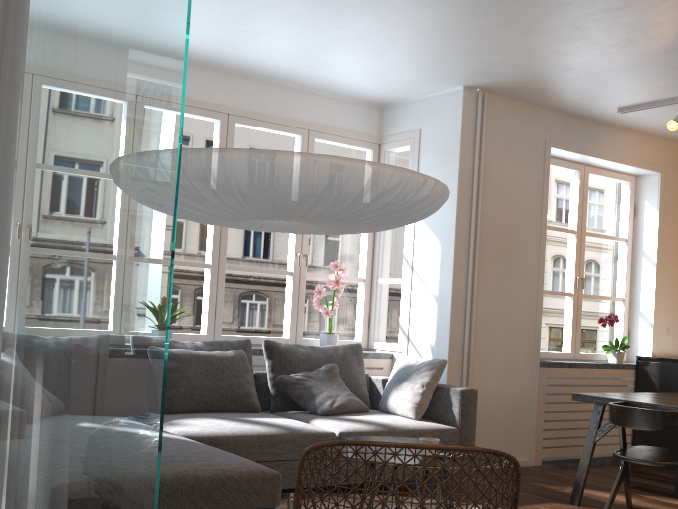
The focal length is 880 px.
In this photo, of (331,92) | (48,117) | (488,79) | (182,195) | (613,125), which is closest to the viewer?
(48,117)

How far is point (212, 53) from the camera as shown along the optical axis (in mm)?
6009

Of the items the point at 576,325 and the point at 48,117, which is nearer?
the point at 48,117

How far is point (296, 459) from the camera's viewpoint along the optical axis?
4892 millimetres

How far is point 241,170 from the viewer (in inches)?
126

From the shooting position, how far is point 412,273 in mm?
6698

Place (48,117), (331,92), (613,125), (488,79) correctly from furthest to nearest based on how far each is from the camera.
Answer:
(613,125)
(331,92)
(488,79)
(48,117)

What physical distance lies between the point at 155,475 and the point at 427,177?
1883mm

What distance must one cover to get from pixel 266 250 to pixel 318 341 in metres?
48.9

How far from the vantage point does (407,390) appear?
5.73 meters

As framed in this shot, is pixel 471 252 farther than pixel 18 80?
Yes

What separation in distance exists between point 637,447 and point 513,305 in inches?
70.1

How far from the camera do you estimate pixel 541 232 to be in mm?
6855

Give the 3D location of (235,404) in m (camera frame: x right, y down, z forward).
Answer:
(-0.63, 0.92, 5.34)

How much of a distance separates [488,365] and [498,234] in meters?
0.98

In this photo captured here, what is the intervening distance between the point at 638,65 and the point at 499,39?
1.02 m

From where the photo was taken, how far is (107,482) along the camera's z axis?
2.19 metres

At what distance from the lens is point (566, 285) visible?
29082 mm

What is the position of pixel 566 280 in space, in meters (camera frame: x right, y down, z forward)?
(7.56, 0.86, 29.13)

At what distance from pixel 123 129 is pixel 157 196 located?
1.03 feet

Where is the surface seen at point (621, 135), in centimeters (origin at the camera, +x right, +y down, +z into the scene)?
(239, -100, 746)

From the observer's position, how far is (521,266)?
6735mm
